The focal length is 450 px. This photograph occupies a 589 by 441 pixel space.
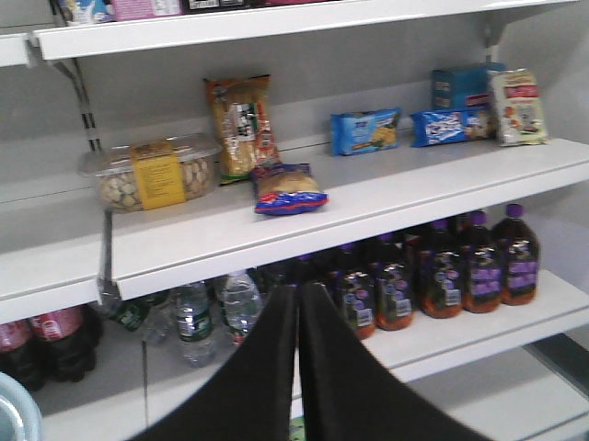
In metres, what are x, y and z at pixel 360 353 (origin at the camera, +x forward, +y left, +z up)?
(0.084, -0.012, -0.026)

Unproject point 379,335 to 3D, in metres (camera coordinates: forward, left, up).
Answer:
(0.853, -0.156, -0.236)

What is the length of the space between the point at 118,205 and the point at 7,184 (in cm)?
23.2

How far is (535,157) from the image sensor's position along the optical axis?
84.7 centimetres

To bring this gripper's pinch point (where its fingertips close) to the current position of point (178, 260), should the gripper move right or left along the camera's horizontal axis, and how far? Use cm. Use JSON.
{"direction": "left", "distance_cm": 15.5}

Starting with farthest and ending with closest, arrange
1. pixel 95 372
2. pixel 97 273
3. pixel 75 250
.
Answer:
pixel 95 372 > pixel 75 250 > pixel 97 273

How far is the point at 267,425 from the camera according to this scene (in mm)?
61

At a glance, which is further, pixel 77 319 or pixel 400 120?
pixel 400 120

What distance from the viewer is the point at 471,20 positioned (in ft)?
3.317

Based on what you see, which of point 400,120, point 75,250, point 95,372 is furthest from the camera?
point 400,120

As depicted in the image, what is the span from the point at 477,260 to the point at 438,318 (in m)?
0.134

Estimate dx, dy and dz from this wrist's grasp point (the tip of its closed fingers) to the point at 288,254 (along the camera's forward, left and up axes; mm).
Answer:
(519, 11, -34)

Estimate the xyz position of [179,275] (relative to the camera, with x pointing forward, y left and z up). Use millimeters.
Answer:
(592, 152, -85)

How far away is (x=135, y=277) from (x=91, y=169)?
256mm

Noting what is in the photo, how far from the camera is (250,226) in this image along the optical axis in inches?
26.60

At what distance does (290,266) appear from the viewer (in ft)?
2.760

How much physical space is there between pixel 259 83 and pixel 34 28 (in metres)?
0.385

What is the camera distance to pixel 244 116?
33.57 inches

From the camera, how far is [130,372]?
84.9 centimetres

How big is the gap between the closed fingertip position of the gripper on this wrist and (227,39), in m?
0.464

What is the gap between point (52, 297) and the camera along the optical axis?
22.54 inches

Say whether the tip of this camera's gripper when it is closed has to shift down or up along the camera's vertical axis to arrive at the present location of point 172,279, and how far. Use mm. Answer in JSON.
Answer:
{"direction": "down", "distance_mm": 61}

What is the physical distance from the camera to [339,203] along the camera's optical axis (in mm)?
726

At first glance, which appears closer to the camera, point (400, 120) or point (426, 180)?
point (426, 180)

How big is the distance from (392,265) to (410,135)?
1.183ft

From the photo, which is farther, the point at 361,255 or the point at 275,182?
the point at 361,255

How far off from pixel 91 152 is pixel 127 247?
0.295m
